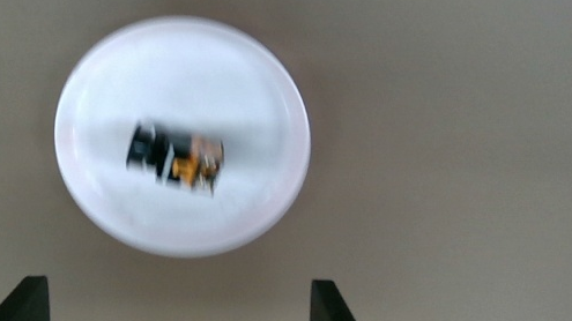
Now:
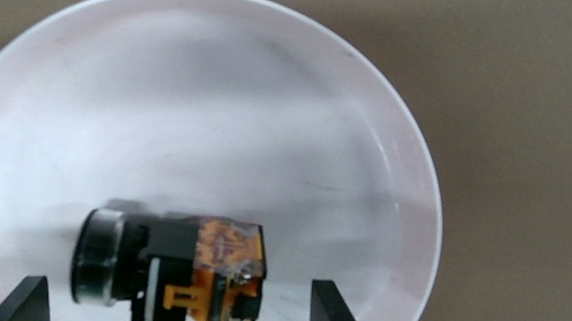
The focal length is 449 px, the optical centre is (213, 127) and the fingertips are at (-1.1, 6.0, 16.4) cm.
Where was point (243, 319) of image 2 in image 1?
[208, 187]
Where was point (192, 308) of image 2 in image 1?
[185, 179]
